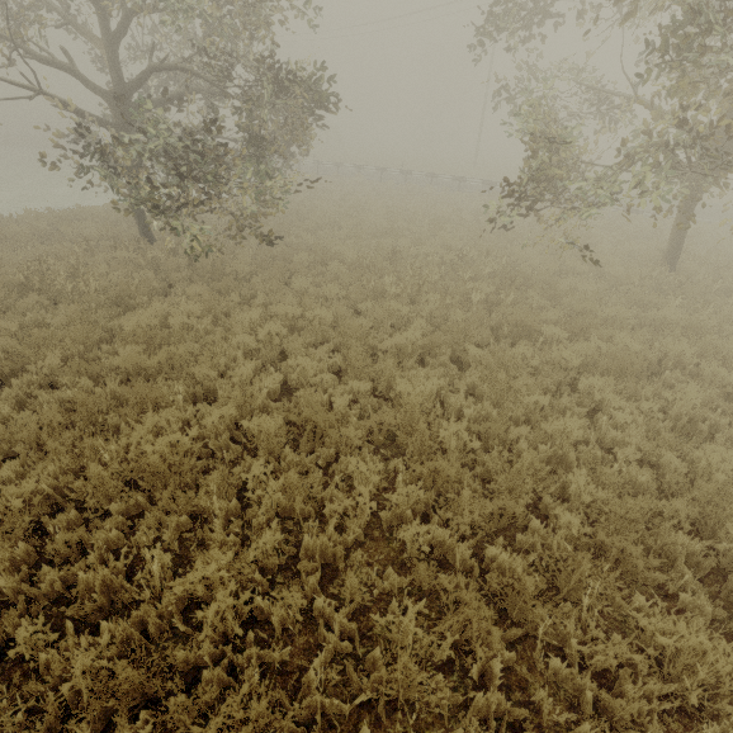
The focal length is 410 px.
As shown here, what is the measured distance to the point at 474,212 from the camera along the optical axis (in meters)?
20.2

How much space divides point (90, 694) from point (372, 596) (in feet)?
7.73

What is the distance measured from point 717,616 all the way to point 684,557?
54 cm

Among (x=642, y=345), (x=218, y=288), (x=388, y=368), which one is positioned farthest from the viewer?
(x=218, y=288)

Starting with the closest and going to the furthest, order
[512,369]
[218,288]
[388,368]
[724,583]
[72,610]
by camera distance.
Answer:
[72,610] → [724,583] → [388,368] → [512,369] → [218,288]

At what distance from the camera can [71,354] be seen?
23.8ft

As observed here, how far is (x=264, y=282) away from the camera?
10.9 meters

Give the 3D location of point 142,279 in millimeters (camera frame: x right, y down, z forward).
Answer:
(-5726, -2203, 10441)

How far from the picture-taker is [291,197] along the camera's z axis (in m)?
20.7

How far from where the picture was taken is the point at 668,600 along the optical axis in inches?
158

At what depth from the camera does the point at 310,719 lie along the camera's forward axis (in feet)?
10.1

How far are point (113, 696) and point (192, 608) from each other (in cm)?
82

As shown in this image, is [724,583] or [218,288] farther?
[218,288]

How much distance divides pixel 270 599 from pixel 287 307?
237 inches

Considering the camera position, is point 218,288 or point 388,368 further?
point 218,288

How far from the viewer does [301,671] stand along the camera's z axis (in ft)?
11.1

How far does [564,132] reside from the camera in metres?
8.40

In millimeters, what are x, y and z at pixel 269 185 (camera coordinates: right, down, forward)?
(-2350, -4351, 9967)

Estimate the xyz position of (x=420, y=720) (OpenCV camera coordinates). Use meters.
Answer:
(0.42, 2.80, 3.11)

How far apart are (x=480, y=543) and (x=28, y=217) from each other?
774 inches
